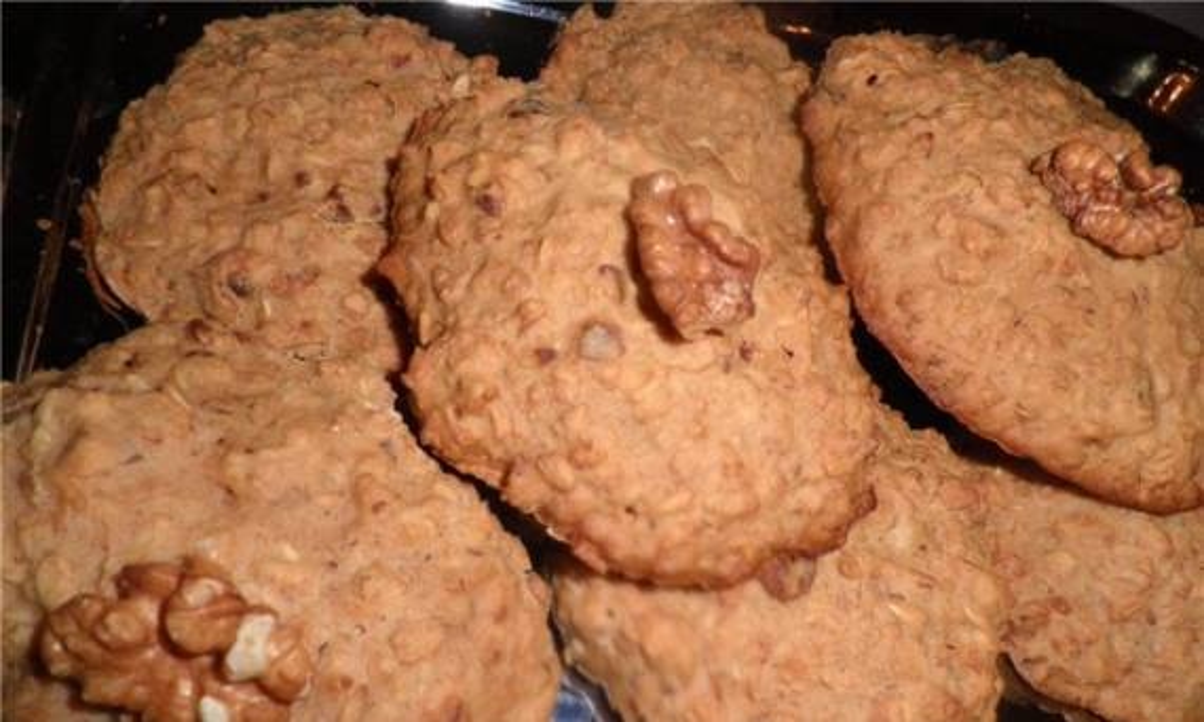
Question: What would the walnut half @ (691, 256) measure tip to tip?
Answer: That's around 2.5 centimeters.

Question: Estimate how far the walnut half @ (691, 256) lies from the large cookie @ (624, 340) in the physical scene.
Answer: About 1.6 centimeters apart.

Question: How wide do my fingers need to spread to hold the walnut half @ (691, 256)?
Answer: I'd put it at 1.4 centimeters.

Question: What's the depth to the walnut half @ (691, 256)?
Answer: That's 19.1 centimeters.

